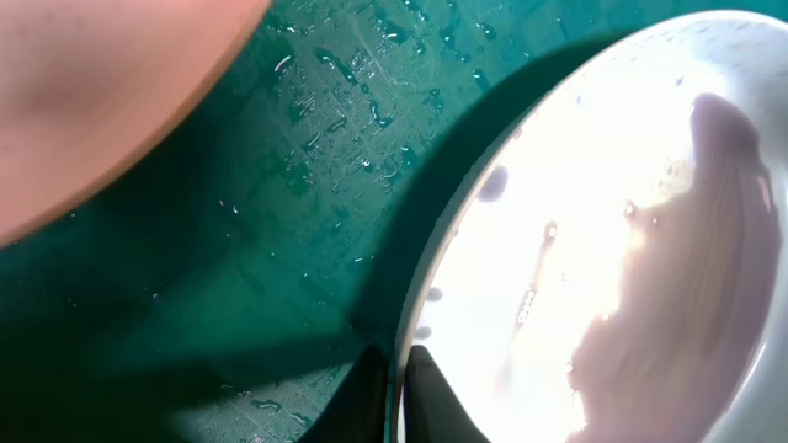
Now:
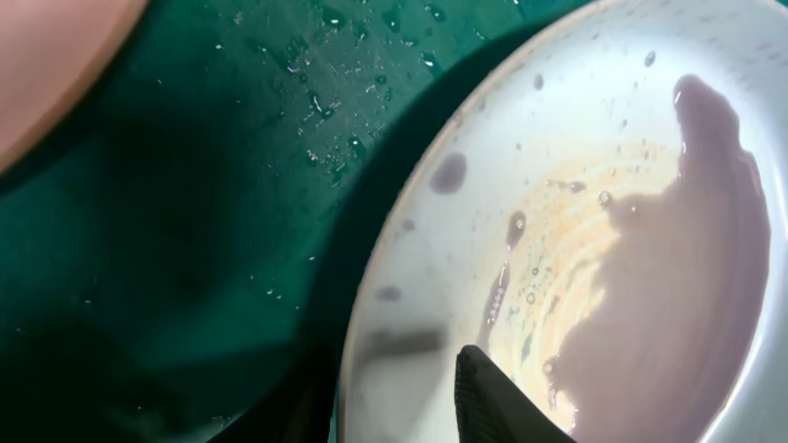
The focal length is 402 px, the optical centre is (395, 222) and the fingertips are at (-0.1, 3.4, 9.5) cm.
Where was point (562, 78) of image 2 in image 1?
[598, 95]
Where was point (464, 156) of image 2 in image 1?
[506, 169]
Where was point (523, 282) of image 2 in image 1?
[552, 287]
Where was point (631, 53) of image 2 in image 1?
[662, 74]
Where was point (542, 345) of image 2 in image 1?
[565, 346]
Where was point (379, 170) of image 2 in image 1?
[429, 177]
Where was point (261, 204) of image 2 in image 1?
[320, 207]
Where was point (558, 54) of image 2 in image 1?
[599, 74]
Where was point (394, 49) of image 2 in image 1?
[448, 64]
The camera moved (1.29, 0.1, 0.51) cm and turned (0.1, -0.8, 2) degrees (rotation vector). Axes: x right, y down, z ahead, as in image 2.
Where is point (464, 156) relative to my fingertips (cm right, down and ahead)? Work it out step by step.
In image 1: (506, 169)
Lens distortion: small
Without the rotation = (506, 169) rotated by (-0.1, 0.8, -2) degrees = (510, 166)
Disparity in x = 510 - 464 = 46 px
Pixels from centre = 510 - 395 = 115 px
Depth = (focal length × move right - pixels from centre × move ahead) / disparity = (402 × 1.29 - 115 × 0.51) / 46 = (518.58 - 58.65) / 46 = 459.93 / 46 = 10.0 cm
Right of the camera = (x - centre x) × depth / focal length = (464 - 395) × 10.0 / 402 = 1.7 cm
Down from the camera = (y - centre y) × depth / focal length = (156 - 222) × 10.0 / 402 = -1.6 cm
From the fingertips = (right, down, depth) - fingertips = (1.7, -1.6, 10.0) - (-0.1, 3.4, 9.5) = (1.8, -5.0, 0.5) cm
Between the fingers? no
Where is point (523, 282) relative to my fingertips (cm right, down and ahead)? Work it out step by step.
In image 1: (552, 287)
Lens distortion: small
Without the rotation = (552, 287) rotated by (-0.1, 0.8, -2) degrees = (561, 282)
Disparity in x = 561 - 523 = 38 px
Pixels from centre = 561 - 395 = 166 px
Depth = (focal length × move right - pixels from centre × move ahead) / disparity = (402 × 1.29 - 166 × 0.51) / 38 = (518.58 - 84.66) / 38 = 433.92 / 38 = 11.4 cm
Right of the camera = (x - centre x) × depth / focal length = (523 - 395) × 11.4 / 402 = 3.6 cm
Down from the camera = (y - centre y) × depth / focal length = (282 - 222) × 11.4 / 402 = 1.7 cm
From the fingertips = (right, down, depth) - fingertips = (3.6, 1.7, 11.4) - (-0.1, 3.4, 9.5) = (3.7, -1.7, 1.9) cm
Between the fingers? no
